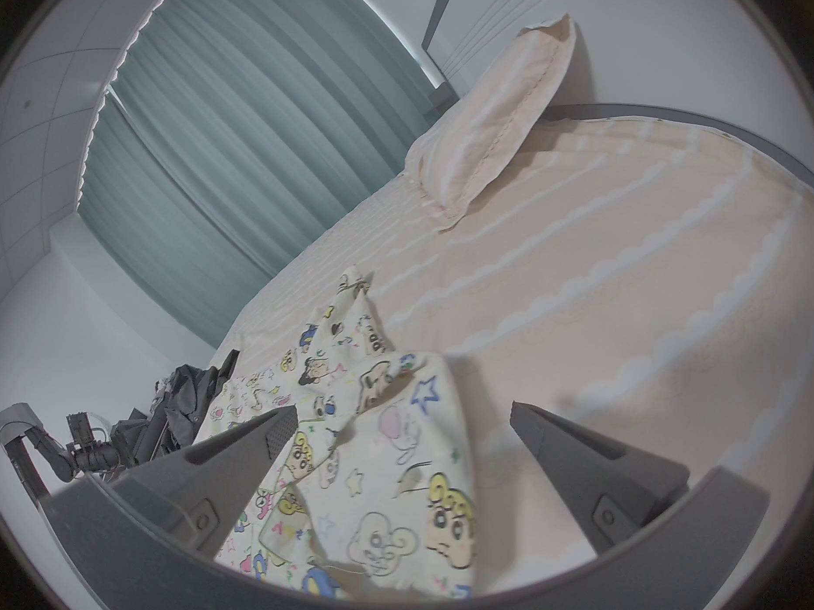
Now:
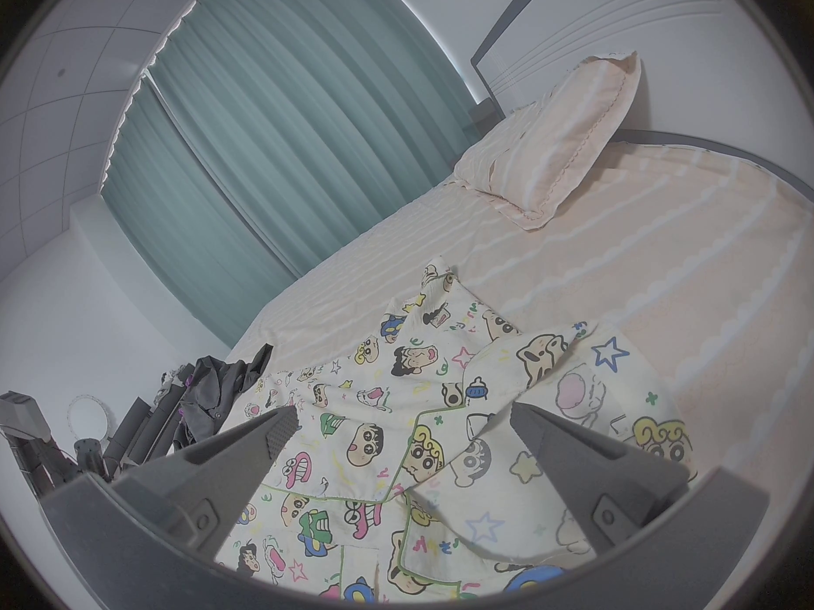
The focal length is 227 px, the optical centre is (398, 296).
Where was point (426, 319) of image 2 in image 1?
[334, 330]
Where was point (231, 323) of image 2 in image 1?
[216, 326]
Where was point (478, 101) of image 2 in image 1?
[436, 85]
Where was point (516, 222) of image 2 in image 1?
[433, 221]
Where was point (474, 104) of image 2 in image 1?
[433, 88]
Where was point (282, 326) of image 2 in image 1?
[250, 331]
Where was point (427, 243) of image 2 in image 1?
[363, 245]
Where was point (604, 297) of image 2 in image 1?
[478, 315]
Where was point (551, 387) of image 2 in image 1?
[376, 416]
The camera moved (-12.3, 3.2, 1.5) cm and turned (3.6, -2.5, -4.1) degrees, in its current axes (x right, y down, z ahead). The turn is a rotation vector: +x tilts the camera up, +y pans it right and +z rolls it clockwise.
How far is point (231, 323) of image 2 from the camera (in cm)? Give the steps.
Match in image 1: (216, 326)
Lens distortion: too large to triangulate
Estimated depth ≈ 215.0 cm
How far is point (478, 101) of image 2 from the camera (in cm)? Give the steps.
Match in image 1: (436, 85)
Lens distortion: too large to triangulate
Estimated depth ≈ 105.1 cm
